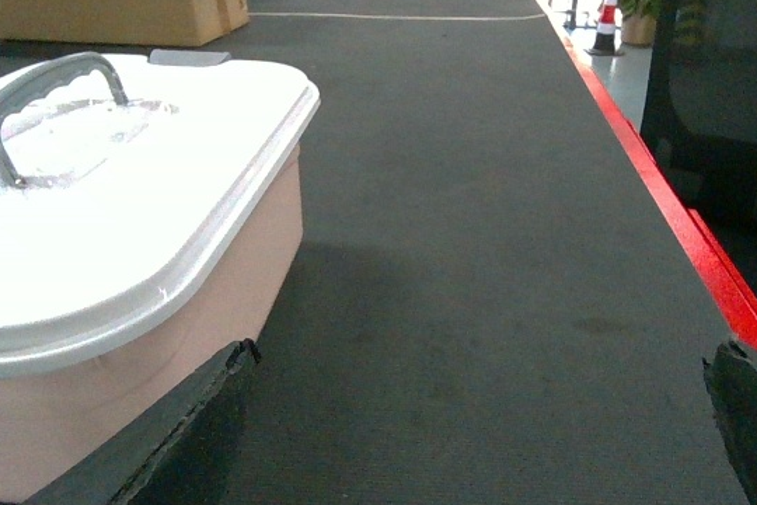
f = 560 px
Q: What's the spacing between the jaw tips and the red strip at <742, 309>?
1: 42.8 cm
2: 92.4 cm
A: 1
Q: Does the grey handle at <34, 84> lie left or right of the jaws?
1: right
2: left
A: 2
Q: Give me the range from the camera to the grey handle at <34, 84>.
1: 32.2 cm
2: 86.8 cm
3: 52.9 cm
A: 1
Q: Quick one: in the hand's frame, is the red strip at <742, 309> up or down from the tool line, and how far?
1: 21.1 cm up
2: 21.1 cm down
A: 2
